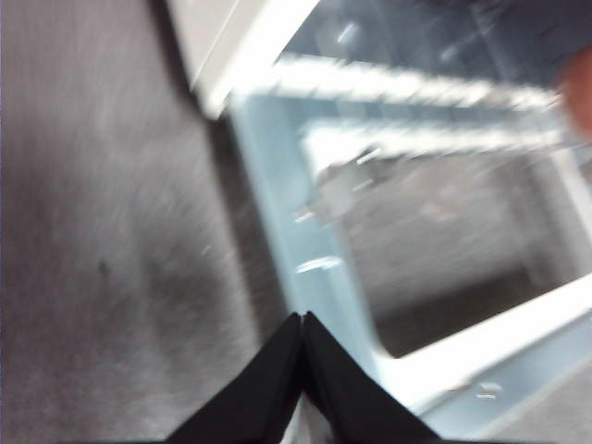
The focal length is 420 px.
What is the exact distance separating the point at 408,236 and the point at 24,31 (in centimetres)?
21.8

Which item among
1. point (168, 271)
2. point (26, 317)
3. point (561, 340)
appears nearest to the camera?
point (26, 317)

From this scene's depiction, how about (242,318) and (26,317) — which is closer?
(26,317)

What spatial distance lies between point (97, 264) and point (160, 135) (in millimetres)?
66

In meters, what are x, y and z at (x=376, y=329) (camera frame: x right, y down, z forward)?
(0.039, 0.056, 0.221)

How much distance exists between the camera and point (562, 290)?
0.826 ft

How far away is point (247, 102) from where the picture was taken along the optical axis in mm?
176

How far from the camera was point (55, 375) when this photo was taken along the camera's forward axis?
0.472 feet

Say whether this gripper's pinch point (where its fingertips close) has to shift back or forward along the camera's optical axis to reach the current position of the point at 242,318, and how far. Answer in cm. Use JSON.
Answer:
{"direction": "forward", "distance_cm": 6.2}

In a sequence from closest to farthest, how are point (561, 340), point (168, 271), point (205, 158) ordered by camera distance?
point (168, 271)
point (205, 158)
point (561, 340)

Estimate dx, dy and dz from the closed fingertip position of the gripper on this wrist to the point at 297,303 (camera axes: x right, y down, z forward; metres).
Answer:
(-0.003, 0.001, 0.033)

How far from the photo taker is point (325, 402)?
77mm

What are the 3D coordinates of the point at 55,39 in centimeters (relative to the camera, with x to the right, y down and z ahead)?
(-10.8, -8.0, 18.4)

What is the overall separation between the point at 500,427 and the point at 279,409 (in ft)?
0.706

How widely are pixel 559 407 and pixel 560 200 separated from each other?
176 mm

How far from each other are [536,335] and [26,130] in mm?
258

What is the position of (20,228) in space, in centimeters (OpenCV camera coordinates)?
(-10.3, 0.2, 15.3)

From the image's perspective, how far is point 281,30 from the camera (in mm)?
139

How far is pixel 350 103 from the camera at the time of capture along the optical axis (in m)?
0.214

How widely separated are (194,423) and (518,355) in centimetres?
19.0

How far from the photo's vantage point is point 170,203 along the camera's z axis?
0.186 m

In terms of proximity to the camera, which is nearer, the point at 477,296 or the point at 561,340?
the point at 561,340

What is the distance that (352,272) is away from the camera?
22.5 cm

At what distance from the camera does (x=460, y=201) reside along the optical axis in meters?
0.293

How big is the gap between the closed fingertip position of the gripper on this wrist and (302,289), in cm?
3.6

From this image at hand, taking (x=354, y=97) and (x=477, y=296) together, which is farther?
(x=477, y=296)

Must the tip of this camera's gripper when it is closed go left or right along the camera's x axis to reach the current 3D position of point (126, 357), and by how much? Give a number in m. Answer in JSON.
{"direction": "left", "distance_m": 0.067}
